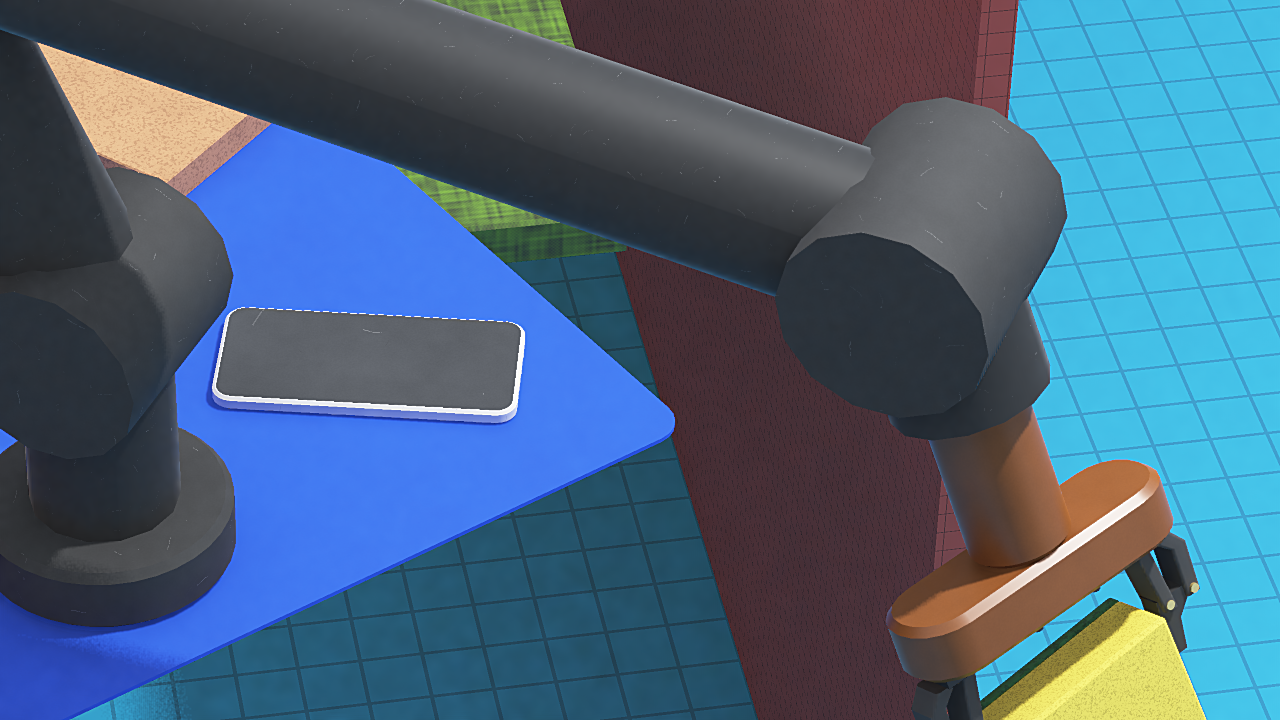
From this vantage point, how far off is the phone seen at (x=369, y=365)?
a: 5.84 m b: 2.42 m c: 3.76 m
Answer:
b
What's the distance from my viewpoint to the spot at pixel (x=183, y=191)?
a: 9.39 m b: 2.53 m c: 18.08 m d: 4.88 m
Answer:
b
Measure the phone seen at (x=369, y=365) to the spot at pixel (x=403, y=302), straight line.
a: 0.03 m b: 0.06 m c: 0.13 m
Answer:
b
